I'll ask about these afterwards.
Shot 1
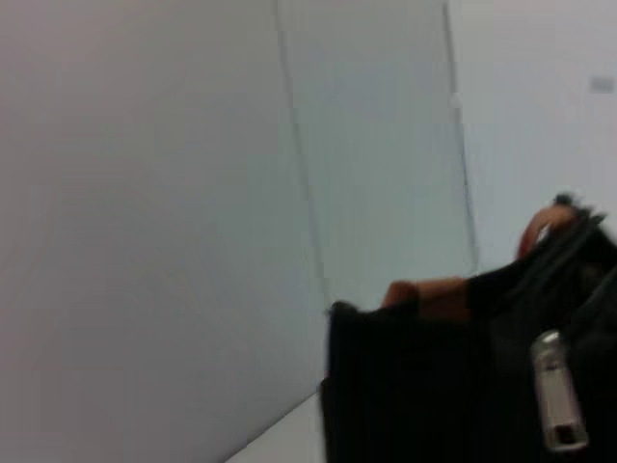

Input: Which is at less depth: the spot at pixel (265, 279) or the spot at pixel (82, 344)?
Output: the spot at pixel (82, 344)
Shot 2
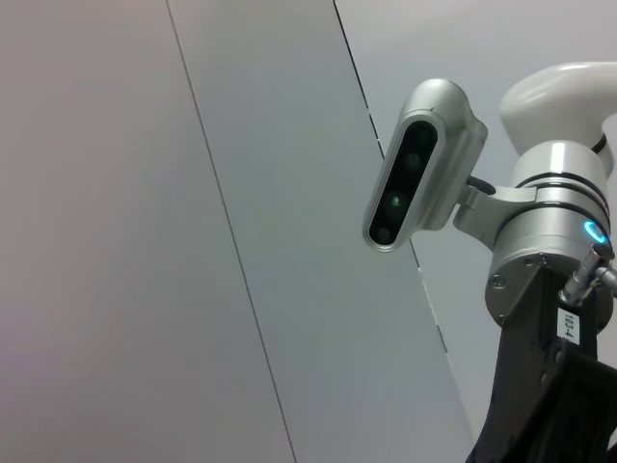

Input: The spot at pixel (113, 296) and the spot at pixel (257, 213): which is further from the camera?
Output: the spot at pixel (257, 213)
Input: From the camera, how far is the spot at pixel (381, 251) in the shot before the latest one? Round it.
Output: approximately 72cm
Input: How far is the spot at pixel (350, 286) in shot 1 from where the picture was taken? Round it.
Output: approximately 67cm
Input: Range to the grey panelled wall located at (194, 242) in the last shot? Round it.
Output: approximately 59cm
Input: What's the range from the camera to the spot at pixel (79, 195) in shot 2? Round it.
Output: approximately 51cm
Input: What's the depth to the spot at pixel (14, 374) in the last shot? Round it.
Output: approximately 43cm
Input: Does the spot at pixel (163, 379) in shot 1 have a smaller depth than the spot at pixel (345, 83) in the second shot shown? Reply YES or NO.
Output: YES
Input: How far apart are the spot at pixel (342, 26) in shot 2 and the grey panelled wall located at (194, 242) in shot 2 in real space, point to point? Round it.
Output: approximately 54cm
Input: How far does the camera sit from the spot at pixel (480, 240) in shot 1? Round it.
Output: approximately 92cm
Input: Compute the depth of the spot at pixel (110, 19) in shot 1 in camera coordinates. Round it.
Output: approximately 44cm
